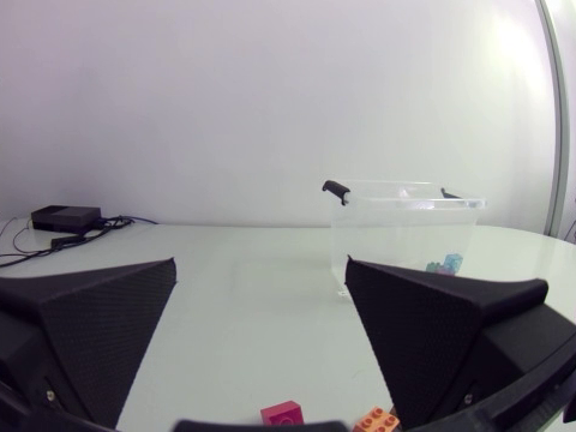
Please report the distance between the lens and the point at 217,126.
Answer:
That's 0.719 m.
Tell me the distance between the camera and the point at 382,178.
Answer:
The camera is 0.808 m from the point at 382,178.
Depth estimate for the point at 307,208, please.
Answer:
It's 0.812 m away.
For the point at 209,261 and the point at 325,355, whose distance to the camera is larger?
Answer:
It's the point at 209,261.
